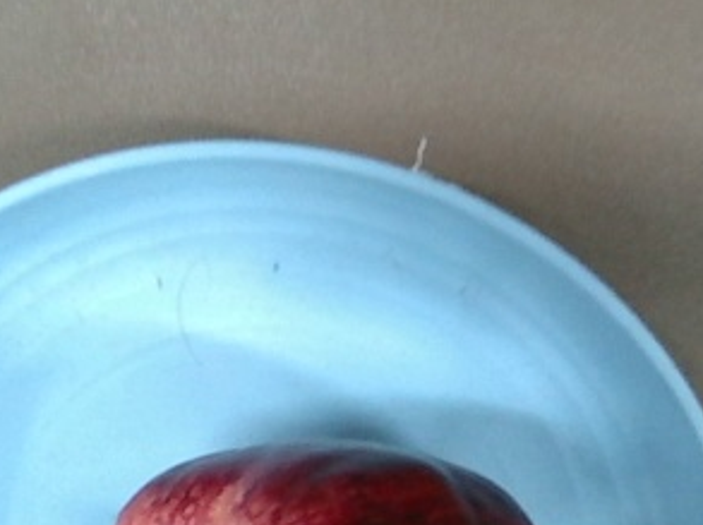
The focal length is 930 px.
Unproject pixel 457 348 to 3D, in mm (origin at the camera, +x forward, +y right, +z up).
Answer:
(180, 21, -17)

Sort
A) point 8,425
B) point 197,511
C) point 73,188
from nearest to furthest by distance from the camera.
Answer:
point 197,511, point 73,188, point 8,425

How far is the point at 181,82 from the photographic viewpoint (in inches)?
7.31

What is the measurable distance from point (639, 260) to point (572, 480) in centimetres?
4.7

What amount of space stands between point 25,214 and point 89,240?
0.012 metres

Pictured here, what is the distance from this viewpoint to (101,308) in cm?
18.1

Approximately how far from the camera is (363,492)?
0.405 ft

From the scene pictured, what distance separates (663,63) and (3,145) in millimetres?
131

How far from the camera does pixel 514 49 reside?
182mm

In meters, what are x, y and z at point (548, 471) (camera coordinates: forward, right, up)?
(0.186, 0.040, -0.043)

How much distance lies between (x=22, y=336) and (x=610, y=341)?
4.46 inches

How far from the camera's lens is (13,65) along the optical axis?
0.612ft

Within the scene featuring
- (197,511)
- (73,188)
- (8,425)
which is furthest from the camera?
(8,425)

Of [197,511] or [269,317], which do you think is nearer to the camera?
[197,511]

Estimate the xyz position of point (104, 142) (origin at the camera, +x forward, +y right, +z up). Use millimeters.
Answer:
(189, -49, 24)

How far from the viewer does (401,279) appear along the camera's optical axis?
0.176 m

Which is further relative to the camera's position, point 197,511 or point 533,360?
point 533,360

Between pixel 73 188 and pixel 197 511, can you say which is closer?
pixel 197 511

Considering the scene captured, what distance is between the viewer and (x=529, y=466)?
0.615 ft

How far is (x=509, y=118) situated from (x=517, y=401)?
5.6cm

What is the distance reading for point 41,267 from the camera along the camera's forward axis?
0.579 ft

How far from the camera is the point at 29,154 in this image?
7.47 inches
